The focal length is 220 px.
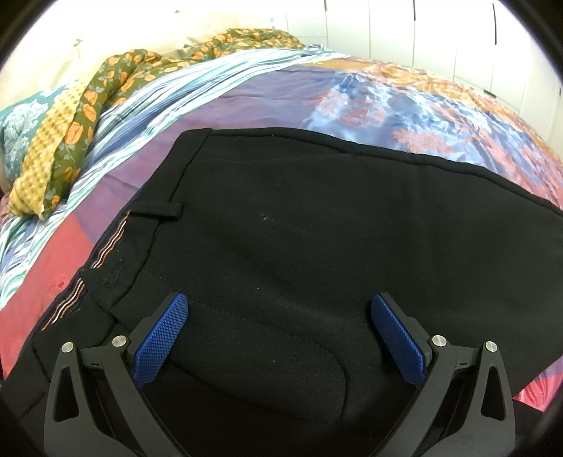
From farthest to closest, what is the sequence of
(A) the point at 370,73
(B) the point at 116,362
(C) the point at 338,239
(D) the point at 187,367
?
(A) the point at 370,73 > (C) the point at 338,239 > (D) the point at 187,367 > (B) the point at 116,362

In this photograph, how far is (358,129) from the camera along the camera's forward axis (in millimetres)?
184

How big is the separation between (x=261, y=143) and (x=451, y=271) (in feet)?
0.562

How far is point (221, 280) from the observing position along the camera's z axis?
105mm

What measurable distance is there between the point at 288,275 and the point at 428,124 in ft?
0.848

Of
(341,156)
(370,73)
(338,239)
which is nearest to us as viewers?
(338,239)

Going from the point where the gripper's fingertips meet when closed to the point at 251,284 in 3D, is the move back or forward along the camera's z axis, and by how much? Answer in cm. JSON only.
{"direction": "back", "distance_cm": 2.7}

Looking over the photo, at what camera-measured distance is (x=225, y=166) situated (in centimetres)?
15.4

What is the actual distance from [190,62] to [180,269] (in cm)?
58.7

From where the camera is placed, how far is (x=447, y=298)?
0.090 m

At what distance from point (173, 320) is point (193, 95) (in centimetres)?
38.7

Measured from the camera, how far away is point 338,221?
0.122m

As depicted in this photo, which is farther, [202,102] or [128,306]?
[202,102]

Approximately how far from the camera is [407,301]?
9.4cm

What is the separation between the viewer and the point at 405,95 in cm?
28.8

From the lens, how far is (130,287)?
0.103 meters

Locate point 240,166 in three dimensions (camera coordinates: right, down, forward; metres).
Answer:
(-0.030, -0.050, 0.154)

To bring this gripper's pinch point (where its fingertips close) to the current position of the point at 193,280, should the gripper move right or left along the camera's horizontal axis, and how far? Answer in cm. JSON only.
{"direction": "left", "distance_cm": 4.6}

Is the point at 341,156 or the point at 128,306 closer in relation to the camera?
the point at 128,306

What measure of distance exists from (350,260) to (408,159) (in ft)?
0.369

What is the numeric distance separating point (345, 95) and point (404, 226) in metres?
0.244

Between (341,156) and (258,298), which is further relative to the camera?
(341,156)

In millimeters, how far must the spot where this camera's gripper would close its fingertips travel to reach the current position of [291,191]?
62

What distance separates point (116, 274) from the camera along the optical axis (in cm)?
10.7

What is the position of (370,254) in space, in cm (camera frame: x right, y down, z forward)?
(4.9, 1.2, 10.9)

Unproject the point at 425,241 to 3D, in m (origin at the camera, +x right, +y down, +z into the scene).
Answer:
(0.090, 0.005, 0.112)

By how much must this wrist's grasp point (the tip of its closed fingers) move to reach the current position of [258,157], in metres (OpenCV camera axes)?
(-0.017, -0.093, 0.030)
